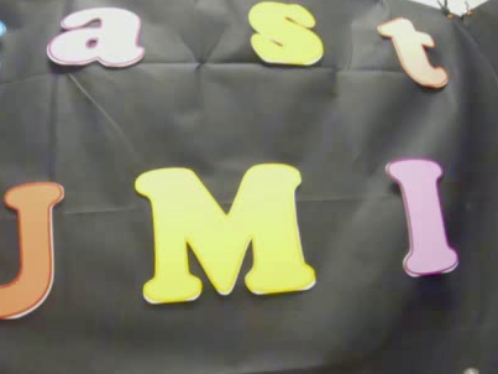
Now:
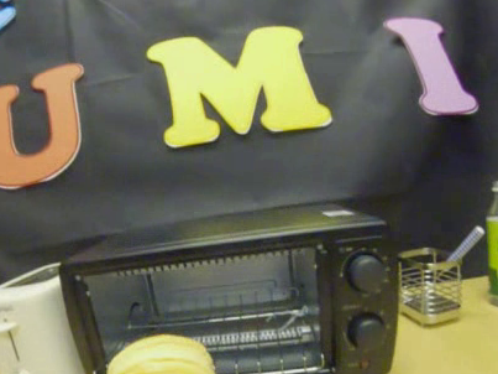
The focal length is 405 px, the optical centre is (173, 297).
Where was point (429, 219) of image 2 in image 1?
out of view
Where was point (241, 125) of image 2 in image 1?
[224, 285]
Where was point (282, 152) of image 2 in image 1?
[260, 314]
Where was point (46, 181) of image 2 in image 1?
[11, 318]
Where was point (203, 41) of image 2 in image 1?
[196, 175]
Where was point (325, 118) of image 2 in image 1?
[309, 280]
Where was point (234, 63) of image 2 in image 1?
[225, 208]
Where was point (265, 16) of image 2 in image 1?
[265, 148]
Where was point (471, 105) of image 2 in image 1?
[451, 262]
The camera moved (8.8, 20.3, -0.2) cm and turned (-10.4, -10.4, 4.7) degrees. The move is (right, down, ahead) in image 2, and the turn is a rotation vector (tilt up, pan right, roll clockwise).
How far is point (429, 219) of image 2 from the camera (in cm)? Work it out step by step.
Same point in image 1: out of view, so can't triangulate
Depth ≈ 68.5 cm
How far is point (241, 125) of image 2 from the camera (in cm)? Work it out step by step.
Same point in image 1: (224, 285)
Lens distortion: too large to triangulate
Depth ≈ 71.6 cm
